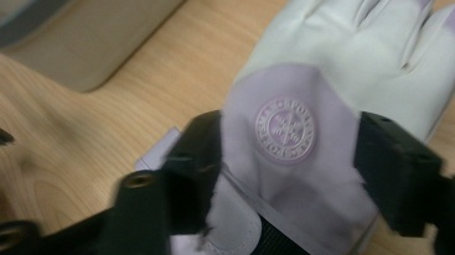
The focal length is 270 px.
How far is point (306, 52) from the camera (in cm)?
13.2
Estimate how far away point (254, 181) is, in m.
0.112
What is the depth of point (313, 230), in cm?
10.6
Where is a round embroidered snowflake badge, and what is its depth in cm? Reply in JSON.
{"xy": [285, 128], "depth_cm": 11.7}
